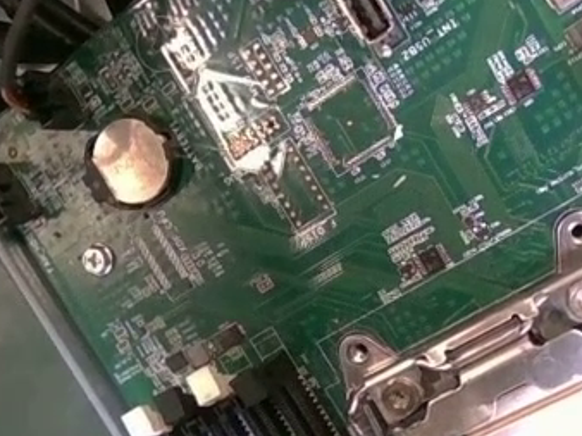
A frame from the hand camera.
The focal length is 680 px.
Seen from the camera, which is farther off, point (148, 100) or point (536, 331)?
Point (148, 100).

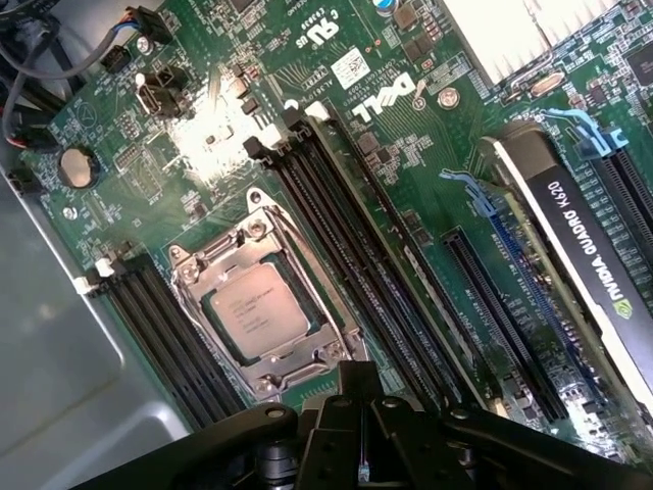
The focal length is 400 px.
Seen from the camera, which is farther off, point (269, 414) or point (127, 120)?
Point (127, 120).

